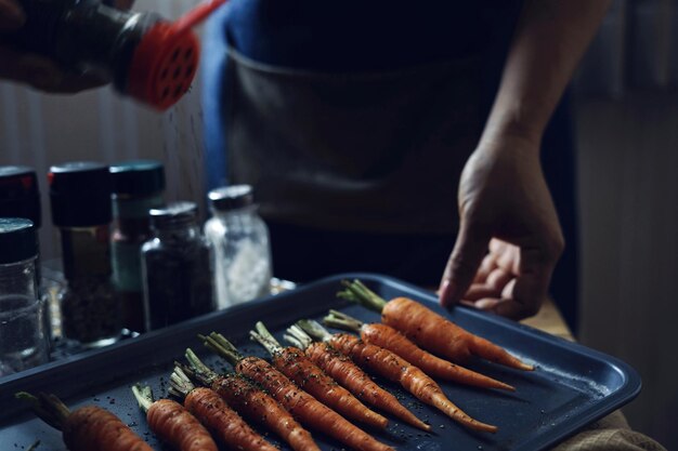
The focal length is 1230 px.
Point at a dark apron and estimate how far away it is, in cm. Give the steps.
Position in the image: (370, 166)
Edge pixels: (227, 133), (572, 211)
Span in pixels = sqrt((572 - 227)^2 + (211 - 133)^2) = 354 px
Real span ≈ 30.8 cm
Distance from the camera = focal length * real span / span in pixels = 1230 * 30.8 / 354 = 107.0 cm
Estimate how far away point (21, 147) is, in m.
1.357
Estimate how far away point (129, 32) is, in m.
0.706
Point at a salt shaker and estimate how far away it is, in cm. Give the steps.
Position in the image: (175, 267)
Edge pixels: (174, 322), (178, 202)
Span in pixels = sqrt((178 - 174)^2 + (322 - 202)^2) = 120 px
Real span ≈ 8.7 cm
Distance from the camera = focal length * real span / span in pixels = 1230 * 8.7 / 120 = 89.2 cm
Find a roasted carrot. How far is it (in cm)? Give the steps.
Position in the image: (394, 372)
Edge pixels: (301, 320), (496, 430)
Span in pixels = sqrt((496 - 301)^2 + (430 - 320)^2) = 224 px
Real span ≈ 15.1 cm
Distance from the camera = focal length * real span / span in pixels = 1230 * 15.1 / 224 = 82.9 cm
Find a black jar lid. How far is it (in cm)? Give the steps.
Position in the image: (80, 194)
Edge pixels: (75, 161), (86, 226)
Span in pixels = sqrt((86 - 75)^2 + (226 - 161)^2) = 66 px
Real span ≈ 4.6 cm
Distance from the camera = focal length * real span / span in pixels = 1230 * 4.6 / 66 = 85.7 cm
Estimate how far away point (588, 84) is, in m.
1.405
